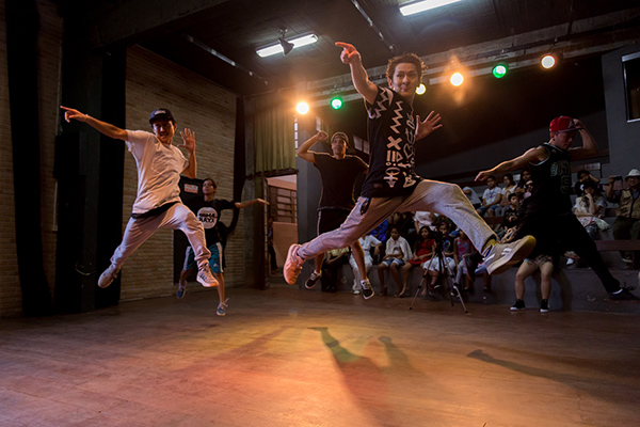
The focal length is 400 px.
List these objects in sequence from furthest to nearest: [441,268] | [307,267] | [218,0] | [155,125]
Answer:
[307,267] > [441,268] > [218,0] > [155,125]

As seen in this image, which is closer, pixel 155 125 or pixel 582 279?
pixel 155 125

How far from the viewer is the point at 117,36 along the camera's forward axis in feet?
20.9

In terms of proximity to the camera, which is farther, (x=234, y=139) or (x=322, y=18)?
(x=234, y=139)

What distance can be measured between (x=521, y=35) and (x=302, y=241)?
6260 mm

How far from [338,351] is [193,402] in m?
1.38

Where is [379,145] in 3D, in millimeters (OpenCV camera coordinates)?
(432, -494, 2938)

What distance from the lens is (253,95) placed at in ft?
34.9

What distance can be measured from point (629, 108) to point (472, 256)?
4.48 metres

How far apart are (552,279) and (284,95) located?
23.0 ft

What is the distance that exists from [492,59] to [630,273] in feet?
14.3

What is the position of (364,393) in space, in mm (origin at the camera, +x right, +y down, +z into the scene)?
(258, 1048, 2350)

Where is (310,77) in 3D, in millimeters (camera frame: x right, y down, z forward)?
(-222, -3325, 9852)

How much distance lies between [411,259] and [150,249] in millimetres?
5128

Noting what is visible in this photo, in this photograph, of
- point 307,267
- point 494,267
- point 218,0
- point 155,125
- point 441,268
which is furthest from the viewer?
point 307,267

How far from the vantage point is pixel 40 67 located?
6559 mm

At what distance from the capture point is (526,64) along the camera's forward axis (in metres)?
7.60

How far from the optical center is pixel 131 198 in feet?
25.6

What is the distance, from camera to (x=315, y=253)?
11.2ft

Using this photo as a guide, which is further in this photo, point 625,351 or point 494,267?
point 625,351

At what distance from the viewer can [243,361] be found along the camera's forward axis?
3.09 meters

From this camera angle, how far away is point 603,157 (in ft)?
29.8

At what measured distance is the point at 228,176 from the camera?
33.3 ft
